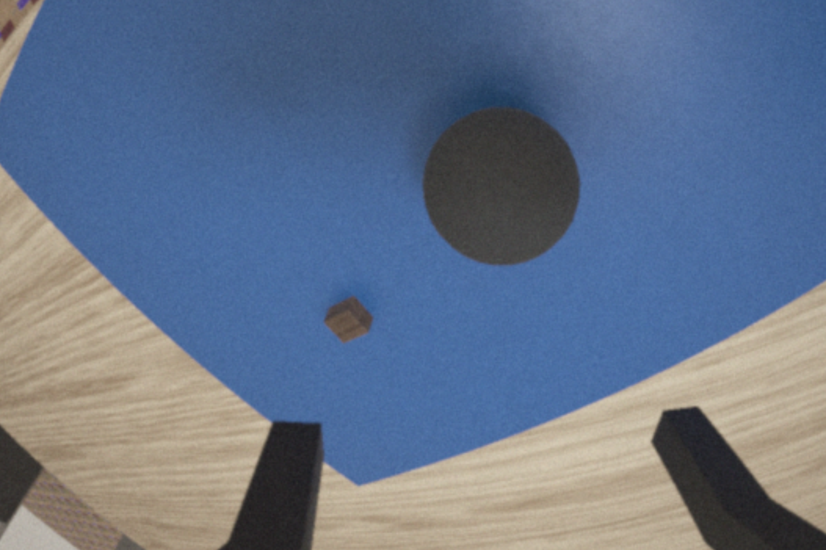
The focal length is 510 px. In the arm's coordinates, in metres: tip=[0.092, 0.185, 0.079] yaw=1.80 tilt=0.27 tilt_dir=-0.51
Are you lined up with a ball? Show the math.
Ball: at (500, 187)
Spot straight below the gripper: (503, 201)
Error right in the picture ≈ -0.002 m
Error up in the picture ≈ 0.005 m
Picture right, in the arm's axes = (cos(yaw), sin(yaw)) = (cos(1.80), sin(1.80)) = (-0.227, 0.974)
Picture up, in the arm's axes = (-sin(yaw), cos(yaw)) = (-0.974, -0.227)
Move = error right × picture right + error up × picture up = -0.002 × (-0.227, 0.974) + 0.005 × (-0.974, -0.227) = (-0.004, -0.003) m
New position = tip + move = (0.092, 0.185) + (-0.004, -0.003) = (0.088, 0.182) m
Length of the move = √((-0.004)² + (-0.003)²) = 0.005 m
Lined up (within 0.02 m)? 0.005 < 0.02, so yes
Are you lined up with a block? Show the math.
Block: at (348, 320)
Spot straight below the gripper: (503, 201)
Error right in the picture ≈ -0.073 m
Error up in the picture ≈ -0.112 m
Picture right, in the arm's axes = (cos(yaw), sin(yaw)) = (cos(1.80), sin(1.80)) = (-0.227, 0.974)
Picture up, in the arm's axes = (-sin(yaw), cos(yaw)) = (-0.974, -0.227)
Move = error right × picture right + error up × picture up = -0.073 × (-0.227, 0.974) + (-0.112) × (-0.974, -0.227) = (0.126, -0.046) m
New position = tip + move = (0.092, 0.185) + (0.126, -0.046) = (0.218, 0.139) m
Length of the move = √(0.126² + (-0.046)²) = 0.134 m
Lined up (within 0.02 m)? 0.134 ≥ 0.02, so no
